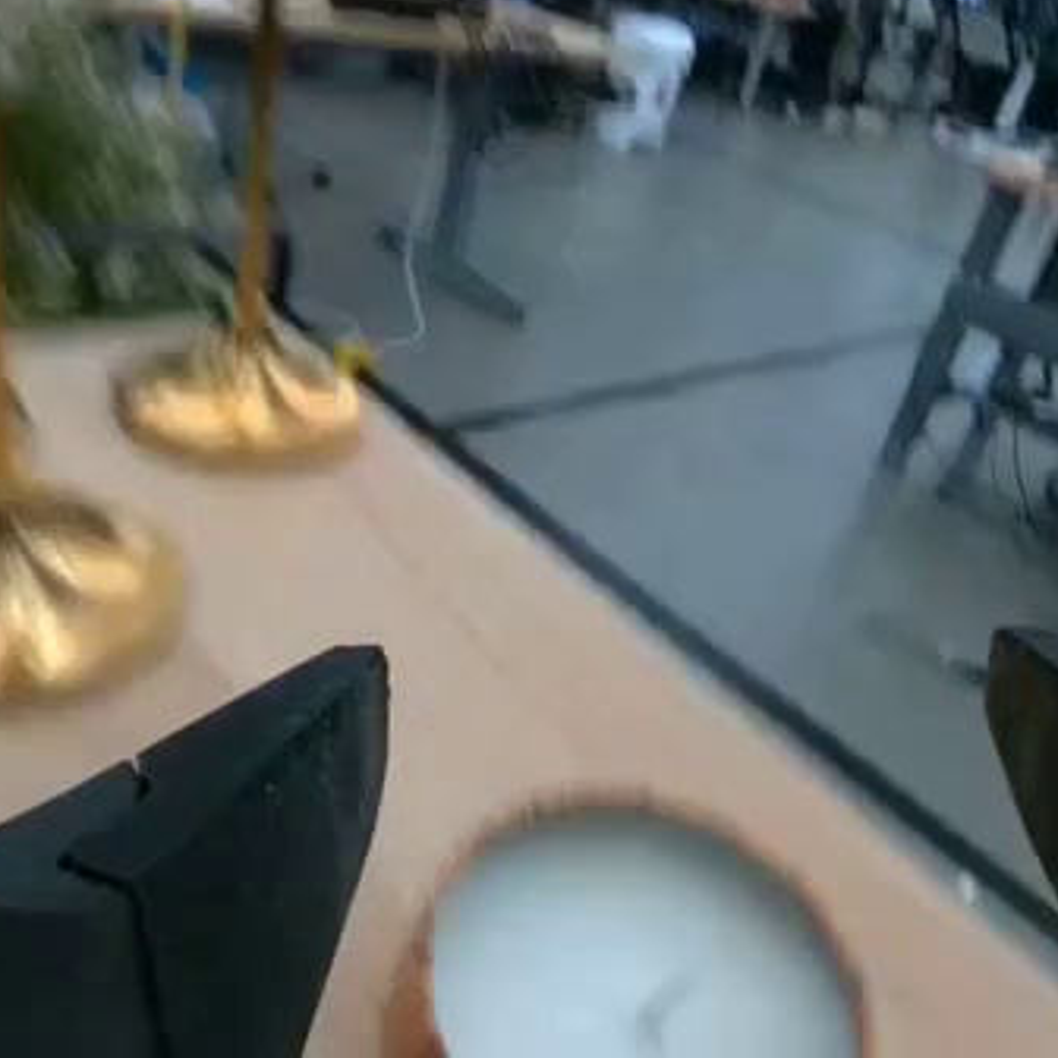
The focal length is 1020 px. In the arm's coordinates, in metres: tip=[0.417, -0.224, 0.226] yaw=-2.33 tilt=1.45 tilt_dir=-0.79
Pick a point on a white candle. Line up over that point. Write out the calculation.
White candle: at (634, 949)
Going straight down, the gripper lands at: (604, 943)
Offset right in the image: about 0.004 m
Offset up in the image: about 0.001 m
Image right, in the arm's axes = (cos(yaw), sin(yaw)) = (cos(-2.33), sin(-2.33)) = (-0.688, -0.725)
Image up, in the arm's axes = (-sin(yaw), cos(yaw)) = (0.725, -0.688)
Move = offset right * image right + offset up * image up = 0.004 * (-0.688, -0.725) + 0.001 * (0.725, -0.688) = (-0.002, -0.004) m
Target = tip + move = (0.417, -0.224) + (-0.002, -0.004) = (0.415, -0.228) m
Length of the move = sqrt((-0.002)^2 + (-0.004)^2) = 0.004 m
Lined up to begin with (within 0.02 m)? 0.004 < 0.02, so yes
